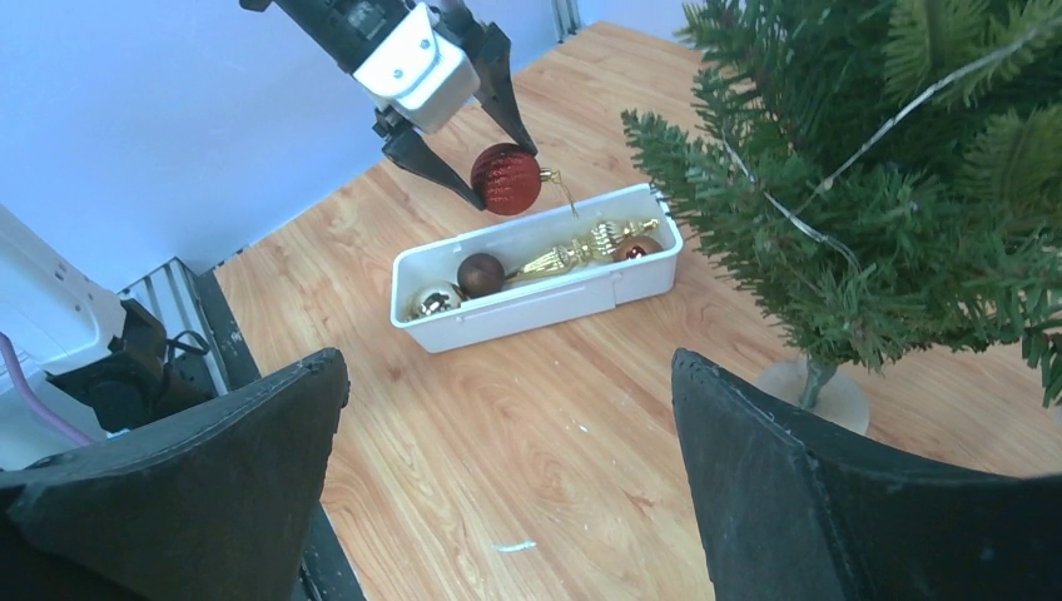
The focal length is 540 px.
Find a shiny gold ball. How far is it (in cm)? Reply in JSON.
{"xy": [635, 247], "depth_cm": 49.5}
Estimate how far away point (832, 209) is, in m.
0.153
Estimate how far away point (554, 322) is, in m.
0.517
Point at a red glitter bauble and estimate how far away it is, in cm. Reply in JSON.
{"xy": [506, 174], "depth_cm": 41.5}
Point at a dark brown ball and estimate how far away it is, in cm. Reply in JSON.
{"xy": [481, 272], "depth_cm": 52.9}
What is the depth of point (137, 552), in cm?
7.1
